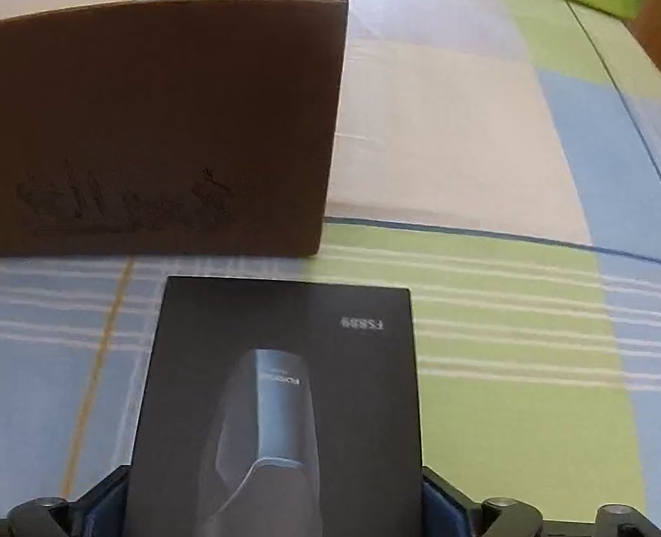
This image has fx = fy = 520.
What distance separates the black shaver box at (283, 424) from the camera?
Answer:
The black shaver box at (283, 424) is at a depth of 114 mm.
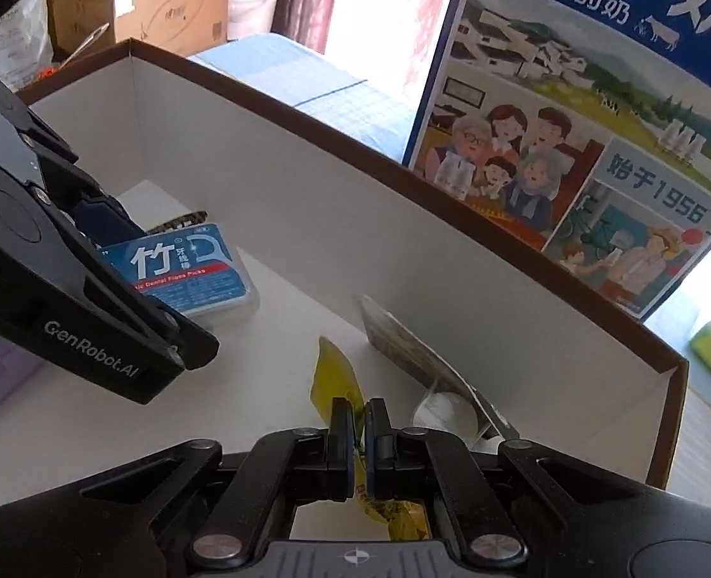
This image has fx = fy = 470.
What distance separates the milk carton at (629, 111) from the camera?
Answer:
The milk carton at (629, 111) is at a depth of 225 mm.
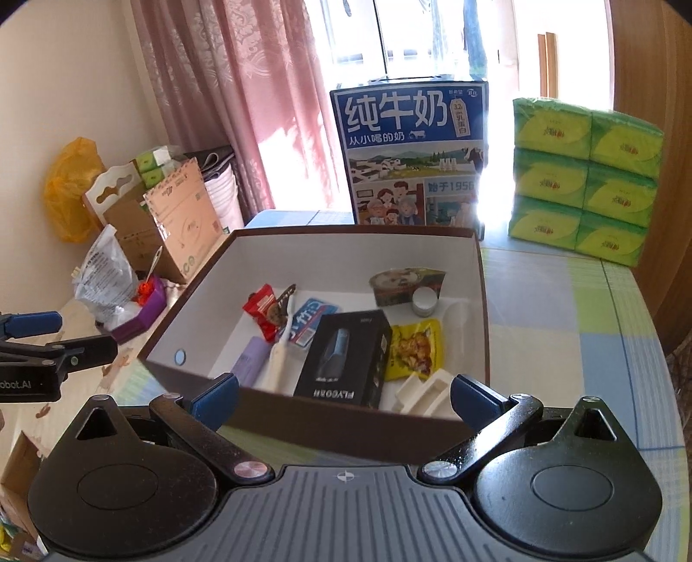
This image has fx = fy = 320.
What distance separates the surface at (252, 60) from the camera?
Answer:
The surface at (252, 60) is at a depth of 1145 mm.
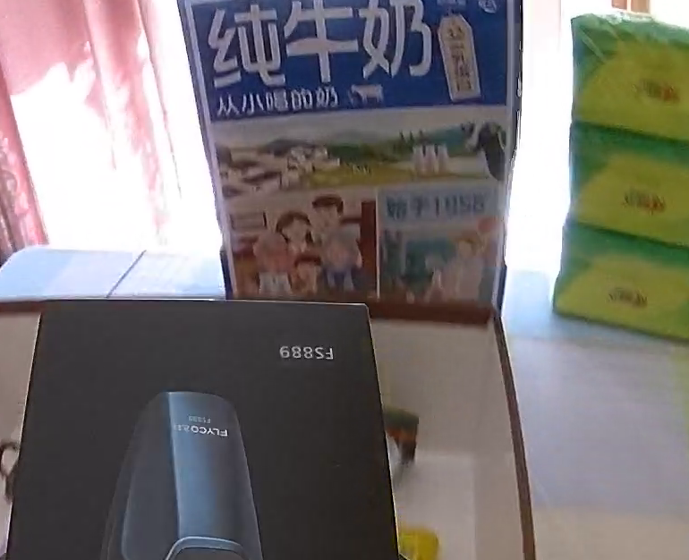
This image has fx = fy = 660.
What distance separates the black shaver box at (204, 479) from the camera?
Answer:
The black shaver box at (204, 479) is at a depth of 112 mm.
